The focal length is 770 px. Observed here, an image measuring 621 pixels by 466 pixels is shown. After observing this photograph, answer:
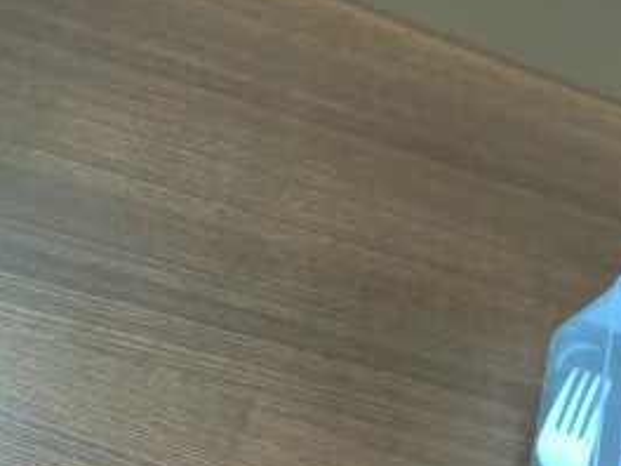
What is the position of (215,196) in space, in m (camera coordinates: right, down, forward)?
(-0.053, -0.020, 0.415)

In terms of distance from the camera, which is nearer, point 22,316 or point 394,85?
point 22,316

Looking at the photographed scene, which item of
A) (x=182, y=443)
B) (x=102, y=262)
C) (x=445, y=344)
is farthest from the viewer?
(x=445, y=344)

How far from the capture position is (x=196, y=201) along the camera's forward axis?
411mm

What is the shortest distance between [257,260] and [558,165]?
0.694 feet

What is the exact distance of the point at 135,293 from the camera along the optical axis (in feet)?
1.239

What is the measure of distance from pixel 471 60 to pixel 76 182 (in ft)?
0.900

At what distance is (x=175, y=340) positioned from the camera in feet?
1.221

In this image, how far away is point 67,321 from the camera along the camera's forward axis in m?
0.362

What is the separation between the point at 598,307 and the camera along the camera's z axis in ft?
1.274

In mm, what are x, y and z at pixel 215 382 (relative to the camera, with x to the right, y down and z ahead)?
(-46, 72, 367)

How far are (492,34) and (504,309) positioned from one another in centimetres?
19.1

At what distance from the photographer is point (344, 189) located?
0.440 metres

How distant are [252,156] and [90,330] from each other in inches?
5.37

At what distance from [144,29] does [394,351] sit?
24.1 centimetres

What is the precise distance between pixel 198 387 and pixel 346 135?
179mm

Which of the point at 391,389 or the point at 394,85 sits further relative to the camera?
the point at 394,85

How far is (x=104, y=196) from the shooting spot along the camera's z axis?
1.305 ft

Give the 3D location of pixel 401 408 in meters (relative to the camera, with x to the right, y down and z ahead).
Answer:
(0.044, 0.087, 0.387)

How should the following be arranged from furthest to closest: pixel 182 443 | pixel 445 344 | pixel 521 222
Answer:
pixel 521 222 → pixel 445 344 → pixel 182 443

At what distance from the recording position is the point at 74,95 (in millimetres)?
422

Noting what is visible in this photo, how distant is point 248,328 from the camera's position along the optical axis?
1.262 feet

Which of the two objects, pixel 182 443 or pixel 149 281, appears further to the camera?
pixel 149 281
